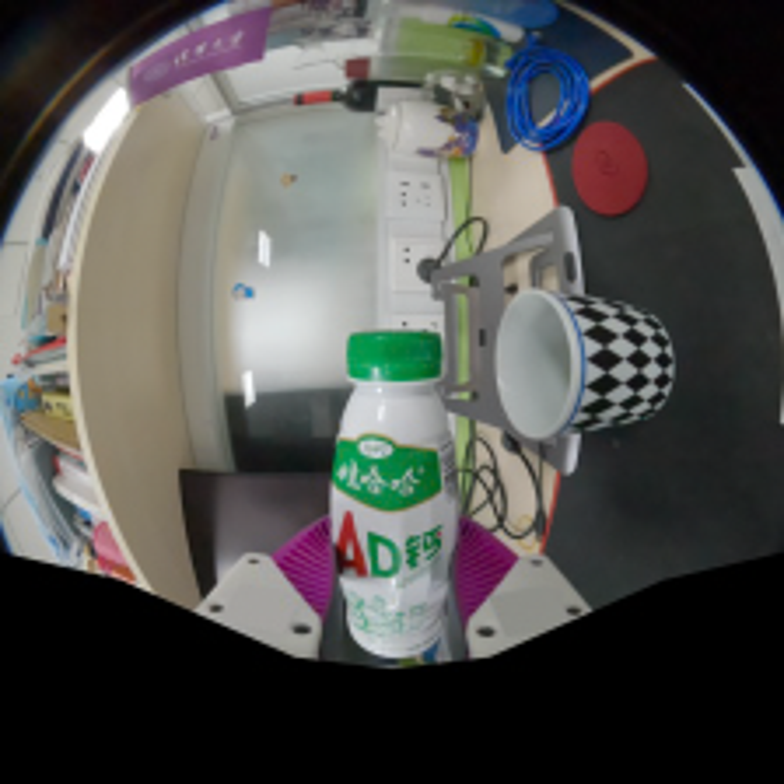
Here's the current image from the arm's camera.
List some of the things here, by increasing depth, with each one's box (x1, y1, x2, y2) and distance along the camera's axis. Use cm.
1. black white checkered mug: [497, 290, 676, 441]; 16.2 cm
2. gray laptop stand: [430, 206, 584, 476]; 22.0 cm
3. black power cable: [500, 434, 546, 539]; 28.0 cm
4. black power cable: [416, 217, 490, 284]; 39.9 cm
5. white power strip: [378, 88, 452, 336]; 40.3 cm
6. black power cable: [462, 434, 508, 532]; 42.5 cm

